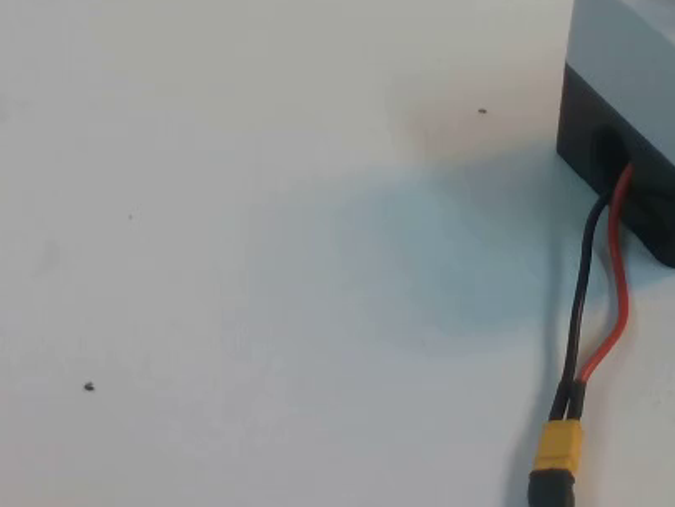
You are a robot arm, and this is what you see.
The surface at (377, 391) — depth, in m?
Approx. 0.273m
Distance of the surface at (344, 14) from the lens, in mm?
Approx. 422mm
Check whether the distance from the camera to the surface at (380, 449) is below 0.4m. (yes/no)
Yes
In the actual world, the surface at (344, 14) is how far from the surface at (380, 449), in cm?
Approx. 22.2cm
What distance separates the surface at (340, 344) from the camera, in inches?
Approx. 11.3in
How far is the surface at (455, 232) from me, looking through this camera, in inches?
Approx. 12.6in
